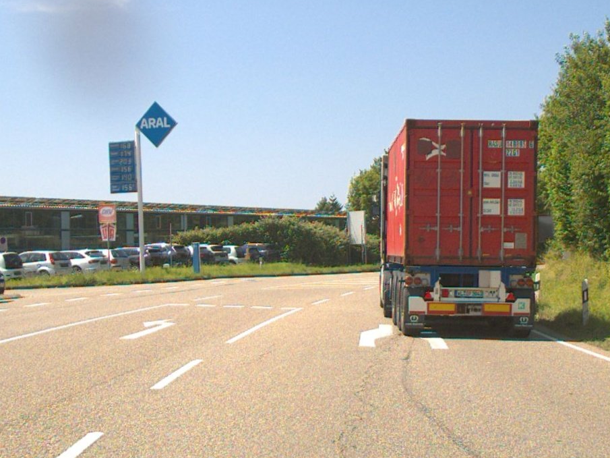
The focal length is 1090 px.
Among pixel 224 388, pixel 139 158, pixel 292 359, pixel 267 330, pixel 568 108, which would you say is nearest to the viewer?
pixel 224 388

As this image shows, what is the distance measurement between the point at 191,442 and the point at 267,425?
3.99ft

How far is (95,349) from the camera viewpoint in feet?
54.6

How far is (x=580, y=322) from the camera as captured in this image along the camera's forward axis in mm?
23171

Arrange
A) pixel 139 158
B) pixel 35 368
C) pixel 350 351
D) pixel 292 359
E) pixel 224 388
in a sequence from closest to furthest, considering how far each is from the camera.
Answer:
pixel 224 388 < pixel 35 368 < pixel 292 359 < pixel 350 351 < pixel 139 158

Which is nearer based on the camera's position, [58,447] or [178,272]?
[58,447]

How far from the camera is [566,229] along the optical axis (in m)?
50.6

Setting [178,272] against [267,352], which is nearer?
[267,352]

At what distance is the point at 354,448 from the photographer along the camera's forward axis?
342 inches

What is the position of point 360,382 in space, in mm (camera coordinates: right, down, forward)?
(678, 1774, 13168)

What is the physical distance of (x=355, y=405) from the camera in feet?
36.8

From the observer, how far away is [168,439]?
879cm

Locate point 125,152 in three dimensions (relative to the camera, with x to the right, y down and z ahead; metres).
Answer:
(-8.53, -3.47, 51.51)

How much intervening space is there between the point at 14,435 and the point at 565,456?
14.6 feet

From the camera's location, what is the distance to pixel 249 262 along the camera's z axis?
62.4m

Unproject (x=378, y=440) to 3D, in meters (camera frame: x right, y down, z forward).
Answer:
(0.61, 1.68, 9.05)

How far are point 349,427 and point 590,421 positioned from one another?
7.69ft

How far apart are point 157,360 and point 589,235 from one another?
28624mm

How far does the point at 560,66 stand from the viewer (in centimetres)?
4493

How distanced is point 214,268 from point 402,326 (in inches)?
1443

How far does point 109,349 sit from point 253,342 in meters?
2.80

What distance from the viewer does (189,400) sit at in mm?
11281

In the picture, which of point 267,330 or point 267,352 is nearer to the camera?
point 267,352
